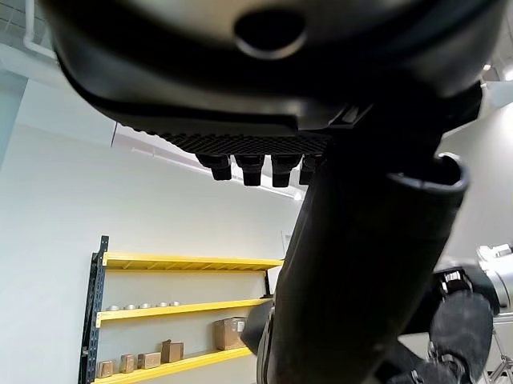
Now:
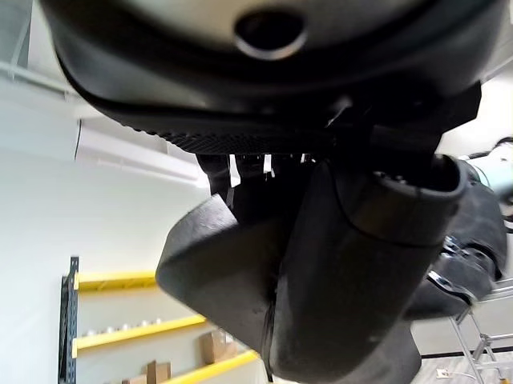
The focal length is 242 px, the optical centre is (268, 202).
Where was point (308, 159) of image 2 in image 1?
on the gripper
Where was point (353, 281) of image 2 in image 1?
on the gripper
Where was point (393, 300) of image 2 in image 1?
on the gripper
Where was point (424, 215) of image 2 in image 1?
on the gripper
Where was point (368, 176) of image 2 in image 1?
on the gripper
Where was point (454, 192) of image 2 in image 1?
on the gripper
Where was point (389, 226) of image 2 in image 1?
on the gripper
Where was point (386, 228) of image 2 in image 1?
on the gripper
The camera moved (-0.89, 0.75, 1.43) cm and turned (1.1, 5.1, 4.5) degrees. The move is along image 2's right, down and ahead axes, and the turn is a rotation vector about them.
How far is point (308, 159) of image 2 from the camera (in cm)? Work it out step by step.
In image 1: it moves with the camera, so can't triangulate
Estimated depth: about 8.9 cm
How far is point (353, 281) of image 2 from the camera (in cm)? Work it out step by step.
In image 1: it moves with the camera, so can't triangulate
Estimated depth: about 7.2 cm
